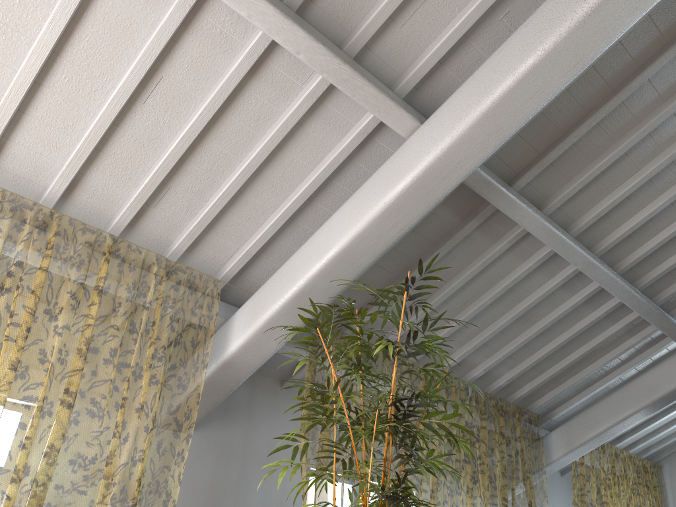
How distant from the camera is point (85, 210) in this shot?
3.69 meters

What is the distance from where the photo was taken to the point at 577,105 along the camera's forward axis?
396 centimetres

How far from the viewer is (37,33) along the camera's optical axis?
2.93 meters

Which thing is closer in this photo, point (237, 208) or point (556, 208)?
point (237, 208)

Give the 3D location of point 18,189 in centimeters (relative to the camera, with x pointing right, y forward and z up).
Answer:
(-191, 350, 38)

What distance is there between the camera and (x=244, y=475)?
4870 mm

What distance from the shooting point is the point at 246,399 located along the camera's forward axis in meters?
5.08

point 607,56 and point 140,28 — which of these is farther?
point 607,56

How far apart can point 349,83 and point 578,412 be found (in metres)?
5.68

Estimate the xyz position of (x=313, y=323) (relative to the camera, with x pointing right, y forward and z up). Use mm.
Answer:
(-140, 3399, -408)

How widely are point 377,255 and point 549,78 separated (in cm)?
142

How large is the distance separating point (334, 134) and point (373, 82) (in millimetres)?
522

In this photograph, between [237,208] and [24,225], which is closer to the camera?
[237,208]

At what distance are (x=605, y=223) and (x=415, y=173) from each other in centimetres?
235

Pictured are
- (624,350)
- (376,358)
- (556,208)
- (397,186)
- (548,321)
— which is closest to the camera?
(397,186)

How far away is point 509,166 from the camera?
13.8ft

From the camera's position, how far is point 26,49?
297 centimetres

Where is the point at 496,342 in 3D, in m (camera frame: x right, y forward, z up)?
(1.55, 5.73, -0.88)

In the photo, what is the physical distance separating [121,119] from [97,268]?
7417 millimetres

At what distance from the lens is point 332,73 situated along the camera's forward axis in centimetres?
313

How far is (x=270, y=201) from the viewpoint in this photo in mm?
3952

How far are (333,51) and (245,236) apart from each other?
1.54 m

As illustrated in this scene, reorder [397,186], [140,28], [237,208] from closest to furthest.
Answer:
1. [140,28]
2. [397,186]
3. [237,208]
